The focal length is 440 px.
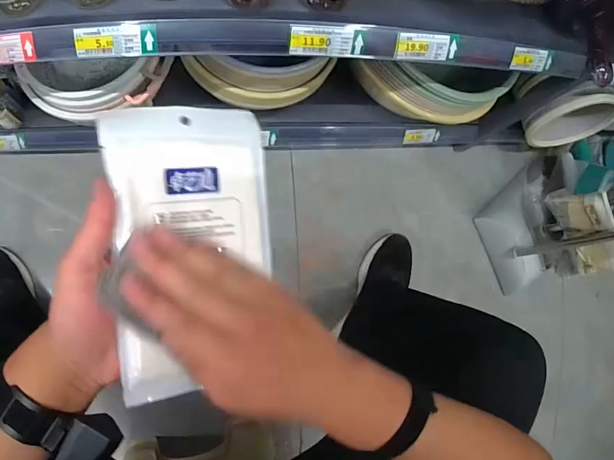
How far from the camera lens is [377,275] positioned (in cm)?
91.4

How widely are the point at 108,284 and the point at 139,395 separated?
0.092m

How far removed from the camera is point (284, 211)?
3.071ft

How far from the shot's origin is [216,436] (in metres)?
0.959

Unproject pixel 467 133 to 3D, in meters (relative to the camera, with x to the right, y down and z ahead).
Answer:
(0.392, -0.210, 0.974)

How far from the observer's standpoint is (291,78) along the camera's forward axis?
66.1cm

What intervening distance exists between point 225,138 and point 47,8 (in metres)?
0.288

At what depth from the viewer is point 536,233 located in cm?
101.0

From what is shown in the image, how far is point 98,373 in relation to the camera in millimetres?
274

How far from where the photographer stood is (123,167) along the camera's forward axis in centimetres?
27.1

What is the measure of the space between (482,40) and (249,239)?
1.435ft

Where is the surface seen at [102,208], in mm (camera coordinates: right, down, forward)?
(-133, -12, 261)

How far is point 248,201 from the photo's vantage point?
34.1 cm

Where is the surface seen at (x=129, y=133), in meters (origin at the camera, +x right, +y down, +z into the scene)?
(-0.122, -0.066, 0.278)

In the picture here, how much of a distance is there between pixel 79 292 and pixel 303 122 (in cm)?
66.8

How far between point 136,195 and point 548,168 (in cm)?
111.7

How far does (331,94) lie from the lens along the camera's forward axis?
801mm
